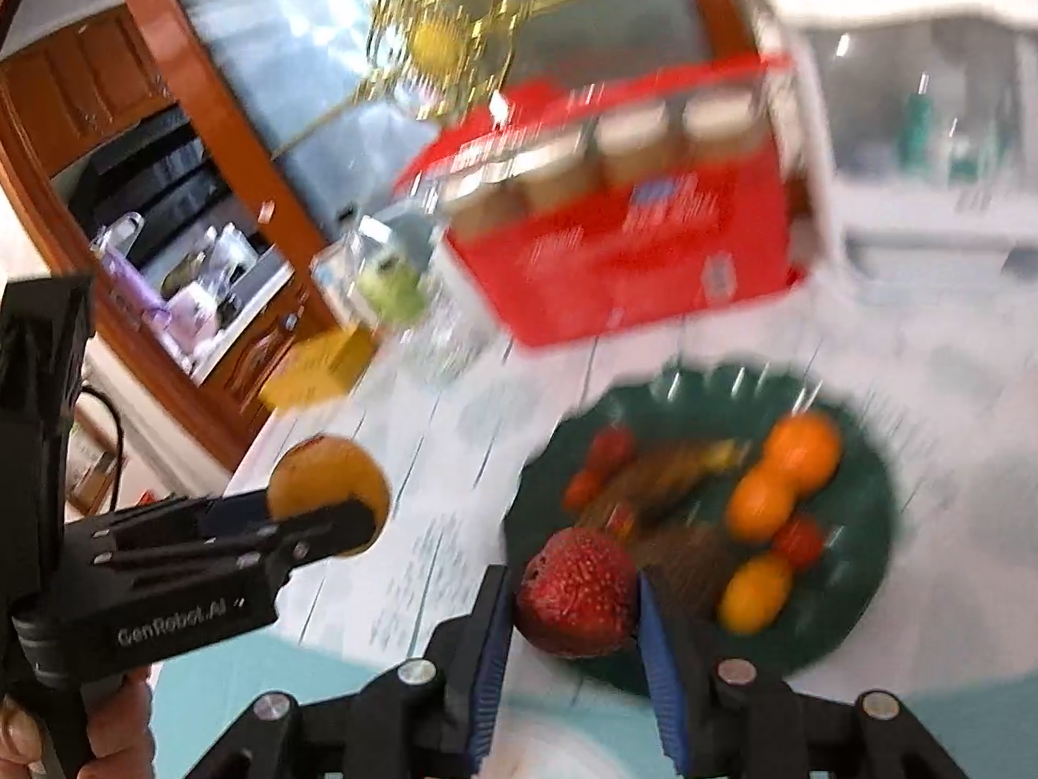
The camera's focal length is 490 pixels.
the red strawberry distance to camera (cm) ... 10.3
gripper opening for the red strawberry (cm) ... 2.7
